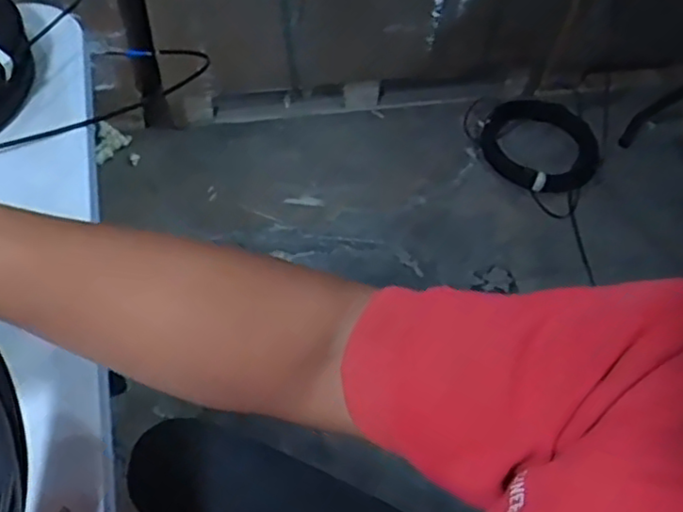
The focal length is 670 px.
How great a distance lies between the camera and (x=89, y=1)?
1401 millimetres

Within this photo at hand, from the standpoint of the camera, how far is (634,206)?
58.99 inches

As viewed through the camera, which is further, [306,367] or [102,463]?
[102,463]

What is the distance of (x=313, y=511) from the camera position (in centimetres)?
61.8

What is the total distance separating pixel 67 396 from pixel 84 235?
0.224 m

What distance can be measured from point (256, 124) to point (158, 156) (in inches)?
12.27

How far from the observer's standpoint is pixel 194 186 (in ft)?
5.037

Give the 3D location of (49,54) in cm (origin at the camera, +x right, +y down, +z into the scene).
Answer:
(-33.7, -23.3, 77.7)

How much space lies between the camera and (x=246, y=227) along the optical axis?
1532mm

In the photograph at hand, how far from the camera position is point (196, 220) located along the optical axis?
1526 millimetres

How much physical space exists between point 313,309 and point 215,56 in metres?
1.327

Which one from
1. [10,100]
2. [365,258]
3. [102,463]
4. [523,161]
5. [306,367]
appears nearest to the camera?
[306,367]

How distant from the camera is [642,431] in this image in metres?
0.255

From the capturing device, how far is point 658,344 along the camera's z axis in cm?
27.1

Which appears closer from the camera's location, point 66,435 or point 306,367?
point 306,367

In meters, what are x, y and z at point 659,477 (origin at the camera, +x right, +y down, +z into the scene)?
(0.115, 0.080, 0.243)

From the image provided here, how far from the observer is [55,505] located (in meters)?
0.480

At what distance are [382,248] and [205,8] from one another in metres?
0.647

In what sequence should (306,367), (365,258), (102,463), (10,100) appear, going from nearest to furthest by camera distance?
(306,367), (102,463), (10,100), (365,258)

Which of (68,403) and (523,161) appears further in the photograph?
(523,161)

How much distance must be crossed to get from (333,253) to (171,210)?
378 millimetres

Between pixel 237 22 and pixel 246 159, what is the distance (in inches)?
12.46

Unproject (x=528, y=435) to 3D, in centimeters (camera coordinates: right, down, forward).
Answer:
(8.2, 7.9, 29.5)
